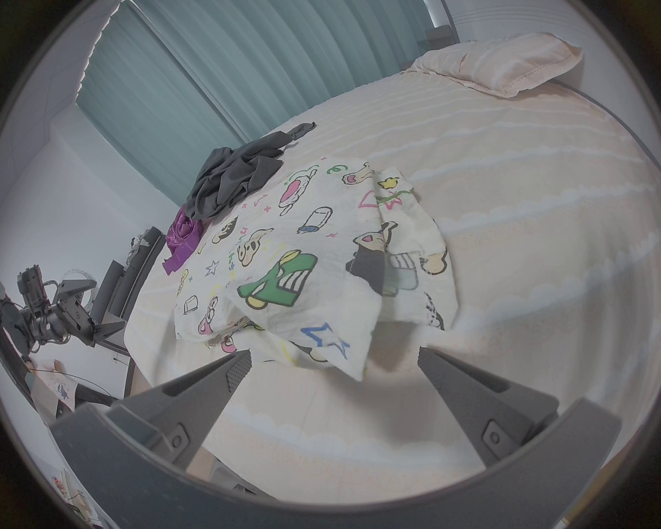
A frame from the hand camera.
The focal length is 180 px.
the spot at (429, 278) distance to camera:
11 cm
the spot at (416, 240) distance to camera:
12 cm
the spot at (336, 144) distance to camera:
32 cm
the spot at (363, 385) distance to camera:
10 cm
